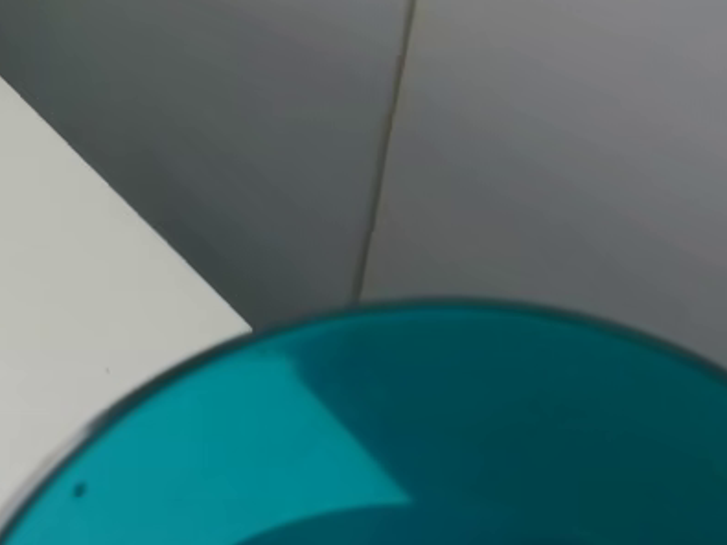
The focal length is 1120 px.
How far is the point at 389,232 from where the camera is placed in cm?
45.4

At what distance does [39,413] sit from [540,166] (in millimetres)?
180

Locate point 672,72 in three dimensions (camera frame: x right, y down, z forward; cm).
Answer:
(9.0, -5.8, 32.8)

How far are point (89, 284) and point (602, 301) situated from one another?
0.555ft

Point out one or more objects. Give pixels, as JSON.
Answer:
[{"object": "teal cup", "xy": [440, 487]}]

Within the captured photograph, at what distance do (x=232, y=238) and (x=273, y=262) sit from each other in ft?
0.10

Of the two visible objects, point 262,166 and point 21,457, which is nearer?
point 21,457

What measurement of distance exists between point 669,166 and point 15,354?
0.20 metres

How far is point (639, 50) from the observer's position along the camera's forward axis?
1.097 ft

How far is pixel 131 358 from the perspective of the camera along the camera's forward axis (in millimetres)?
334

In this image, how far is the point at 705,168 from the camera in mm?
331

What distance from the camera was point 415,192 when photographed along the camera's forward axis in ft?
1.42

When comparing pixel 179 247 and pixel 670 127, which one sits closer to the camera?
pixel 670 127

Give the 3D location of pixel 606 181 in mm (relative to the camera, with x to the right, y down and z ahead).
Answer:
(78, -29, 361)

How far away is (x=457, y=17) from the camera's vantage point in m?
0.39

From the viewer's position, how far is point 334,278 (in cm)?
48.8

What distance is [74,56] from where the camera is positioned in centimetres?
60.5
